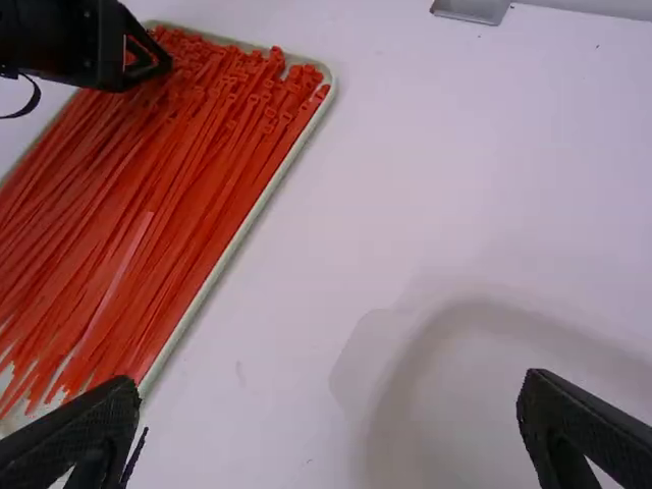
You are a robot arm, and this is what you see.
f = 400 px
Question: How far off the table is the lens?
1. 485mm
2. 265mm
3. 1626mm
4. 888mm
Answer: 2

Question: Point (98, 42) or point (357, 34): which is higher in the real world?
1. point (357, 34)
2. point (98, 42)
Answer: 2

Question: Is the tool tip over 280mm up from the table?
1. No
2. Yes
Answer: 1

